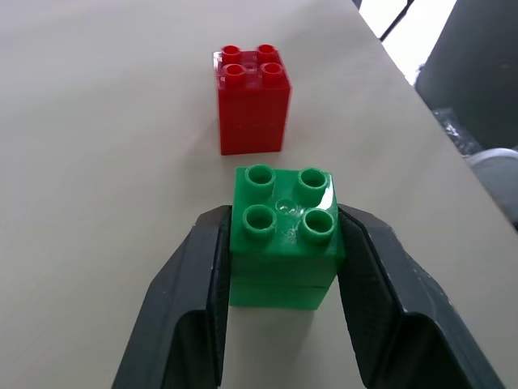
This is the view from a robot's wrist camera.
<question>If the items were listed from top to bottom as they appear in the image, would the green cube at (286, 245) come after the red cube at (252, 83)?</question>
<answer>Yes</answer>
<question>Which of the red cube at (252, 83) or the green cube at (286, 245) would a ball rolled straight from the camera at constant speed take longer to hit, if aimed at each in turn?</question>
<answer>The red cube</answer>
